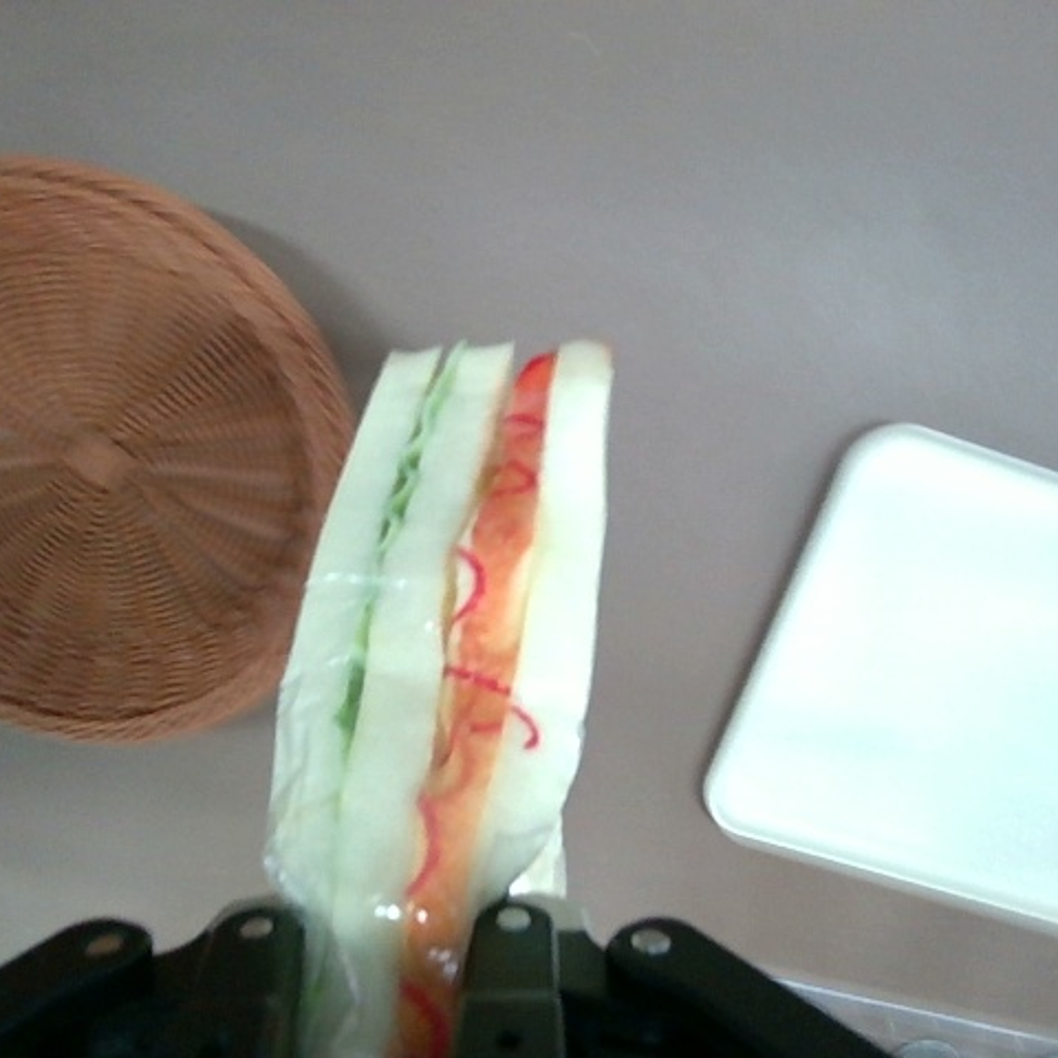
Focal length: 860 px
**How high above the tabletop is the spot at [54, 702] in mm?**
43

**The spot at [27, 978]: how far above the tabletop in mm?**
384

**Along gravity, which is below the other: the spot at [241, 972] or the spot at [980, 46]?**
spot at [980, 46]

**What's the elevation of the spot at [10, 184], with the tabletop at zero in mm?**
56

